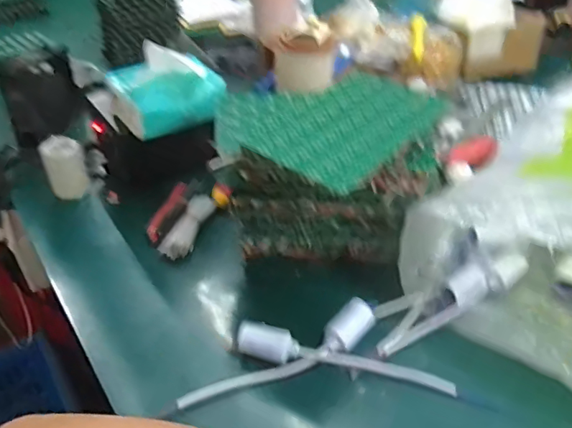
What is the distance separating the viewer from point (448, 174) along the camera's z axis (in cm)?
65.7

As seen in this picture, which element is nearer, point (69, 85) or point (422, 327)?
point (422, 327)

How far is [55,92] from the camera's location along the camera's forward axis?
774 mm

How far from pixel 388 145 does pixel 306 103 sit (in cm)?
10.3

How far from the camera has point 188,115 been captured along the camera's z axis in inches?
23.44

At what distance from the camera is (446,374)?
44.4 cm

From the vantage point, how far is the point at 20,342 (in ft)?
2.789

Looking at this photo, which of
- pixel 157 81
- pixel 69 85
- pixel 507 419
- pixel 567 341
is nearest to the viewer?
pixel 507 419

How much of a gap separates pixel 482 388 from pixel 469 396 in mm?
14

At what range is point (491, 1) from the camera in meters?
0.880

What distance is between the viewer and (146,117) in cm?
57.2

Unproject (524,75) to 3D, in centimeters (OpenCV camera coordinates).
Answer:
(42.7, -24.8, 90.0)

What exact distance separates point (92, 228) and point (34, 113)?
0.249 m

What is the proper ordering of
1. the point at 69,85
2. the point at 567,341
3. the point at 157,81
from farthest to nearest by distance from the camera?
the point at 69,85, the point at 157,81, the point at 567,341

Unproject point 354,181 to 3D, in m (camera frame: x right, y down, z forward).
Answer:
(0.054, -0.026, 0.392)

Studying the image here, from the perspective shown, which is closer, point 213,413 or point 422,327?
point 213,413

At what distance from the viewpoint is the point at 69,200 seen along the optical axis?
61.6 centimetres

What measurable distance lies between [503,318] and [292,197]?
9.27 inches

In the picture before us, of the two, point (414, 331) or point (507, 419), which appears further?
point (414, 331)

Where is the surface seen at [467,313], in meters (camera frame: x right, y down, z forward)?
(0.177, 0.097, 0.490)

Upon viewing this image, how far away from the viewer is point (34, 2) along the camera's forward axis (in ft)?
4.162

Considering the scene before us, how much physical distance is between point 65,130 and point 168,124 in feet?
0.989

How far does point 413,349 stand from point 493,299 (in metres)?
0.110
